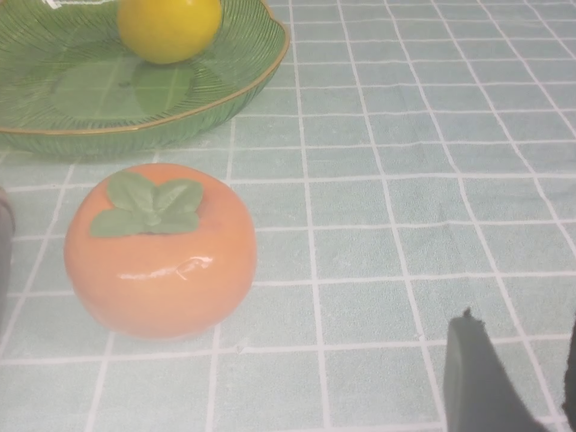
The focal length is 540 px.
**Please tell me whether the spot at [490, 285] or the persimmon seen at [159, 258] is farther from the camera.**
The spot at [490, 285] is more distant.

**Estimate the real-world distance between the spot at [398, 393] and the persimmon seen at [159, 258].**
That's roughly 119 mm.

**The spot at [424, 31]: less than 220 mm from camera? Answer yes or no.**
no

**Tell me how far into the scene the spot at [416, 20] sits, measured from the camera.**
Maybe 509 mm.

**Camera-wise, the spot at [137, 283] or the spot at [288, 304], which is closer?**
The spot at [137, 283], I think.

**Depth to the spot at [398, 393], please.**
238 mm or so.

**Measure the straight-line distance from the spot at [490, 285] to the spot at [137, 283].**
About 178 mm, straight-line.

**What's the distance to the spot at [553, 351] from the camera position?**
Around 252 mm.

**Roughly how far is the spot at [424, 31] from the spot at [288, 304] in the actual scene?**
The distance is about 331 mm.

